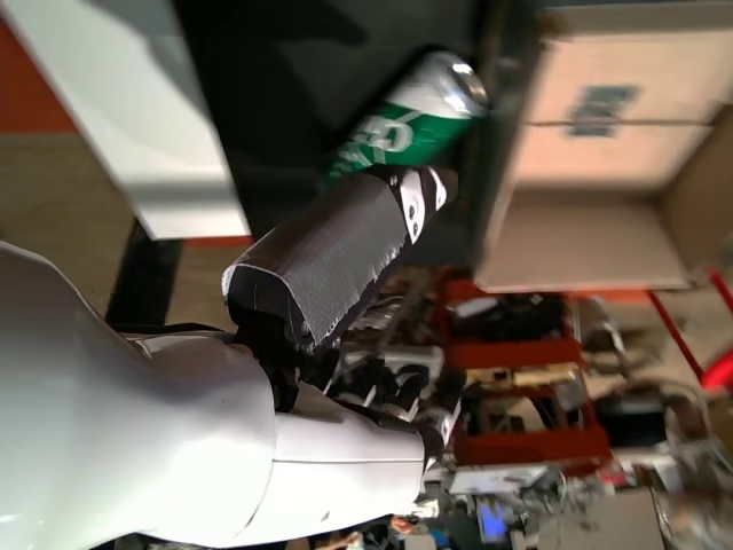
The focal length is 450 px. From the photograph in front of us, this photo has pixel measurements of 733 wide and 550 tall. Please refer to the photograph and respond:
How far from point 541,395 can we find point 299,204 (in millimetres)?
1385

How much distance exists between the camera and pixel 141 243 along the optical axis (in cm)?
42.9

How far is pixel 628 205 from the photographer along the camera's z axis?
1.353 feet

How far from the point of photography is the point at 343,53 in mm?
295

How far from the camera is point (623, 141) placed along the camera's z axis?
13.84 inches

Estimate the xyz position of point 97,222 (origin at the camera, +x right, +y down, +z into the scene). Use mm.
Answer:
(-869, -179, 1441)

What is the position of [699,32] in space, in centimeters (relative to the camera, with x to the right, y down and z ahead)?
(14.4, -10.7, 19.7)

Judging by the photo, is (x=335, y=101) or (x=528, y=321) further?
(x=528, y=321)

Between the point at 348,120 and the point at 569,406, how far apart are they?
141.3 cm

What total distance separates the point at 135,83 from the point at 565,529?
1.96m

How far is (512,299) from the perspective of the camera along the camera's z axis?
1554 mm

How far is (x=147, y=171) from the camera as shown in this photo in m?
0.38

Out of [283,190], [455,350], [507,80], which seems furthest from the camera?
[455,350]

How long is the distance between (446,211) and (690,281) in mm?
215

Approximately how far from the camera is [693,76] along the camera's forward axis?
0.31 metres

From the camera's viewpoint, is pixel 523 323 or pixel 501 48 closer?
pixel 501 48

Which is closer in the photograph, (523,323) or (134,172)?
(134,172)

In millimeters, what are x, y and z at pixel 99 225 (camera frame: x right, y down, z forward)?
(-871, -173, 1450)

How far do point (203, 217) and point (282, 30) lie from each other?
19.8 centimetres

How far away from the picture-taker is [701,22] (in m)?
0.20

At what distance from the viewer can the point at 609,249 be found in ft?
1.31

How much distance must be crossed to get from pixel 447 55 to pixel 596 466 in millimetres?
1325

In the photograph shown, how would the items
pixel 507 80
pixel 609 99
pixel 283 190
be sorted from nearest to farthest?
pixel 507 80
pixel 609 99
pixel 283 190
